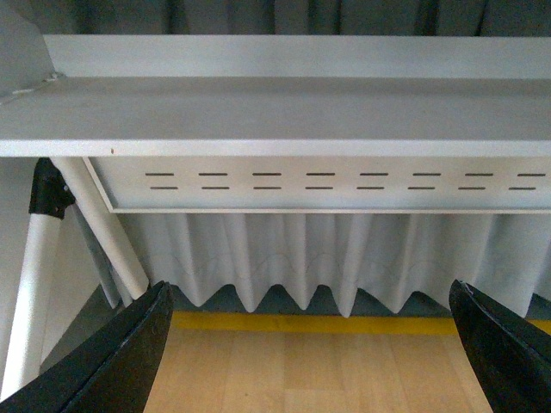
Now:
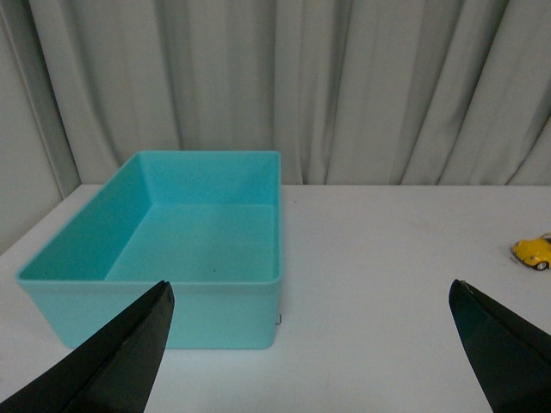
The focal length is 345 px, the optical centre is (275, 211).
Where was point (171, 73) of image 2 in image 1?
hidden
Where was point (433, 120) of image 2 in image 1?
hidden
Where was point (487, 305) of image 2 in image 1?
on the gripper
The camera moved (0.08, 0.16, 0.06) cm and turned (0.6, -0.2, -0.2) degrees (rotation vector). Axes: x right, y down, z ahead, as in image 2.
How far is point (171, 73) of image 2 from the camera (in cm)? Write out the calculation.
In image 1: hidden, so can't triangulate
Depth ≈ 56.1 cm
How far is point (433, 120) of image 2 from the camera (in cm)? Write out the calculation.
In image 1: hidden, so can't triangulate
Depth ≈ 60.1 cm
